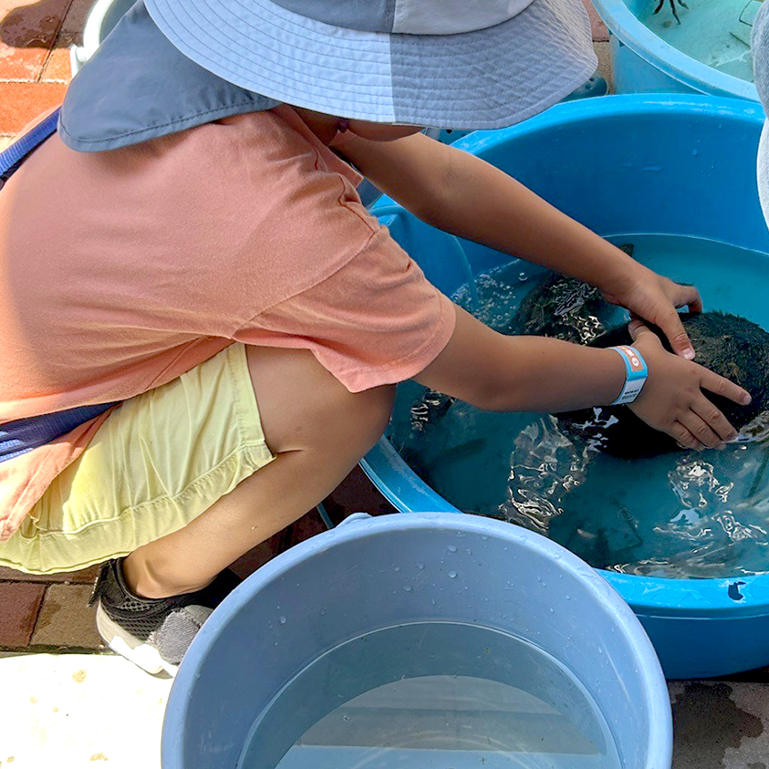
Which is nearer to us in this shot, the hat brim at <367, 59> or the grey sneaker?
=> hat brim
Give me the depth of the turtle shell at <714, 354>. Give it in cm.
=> 151
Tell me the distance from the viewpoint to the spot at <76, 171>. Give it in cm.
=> 118
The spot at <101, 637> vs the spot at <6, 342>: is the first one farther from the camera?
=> yes
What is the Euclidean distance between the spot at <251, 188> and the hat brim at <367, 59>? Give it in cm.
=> 14
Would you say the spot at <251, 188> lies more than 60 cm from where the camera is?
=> yes
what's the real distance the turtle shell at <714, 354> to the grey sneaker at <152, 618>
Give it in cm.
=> 61
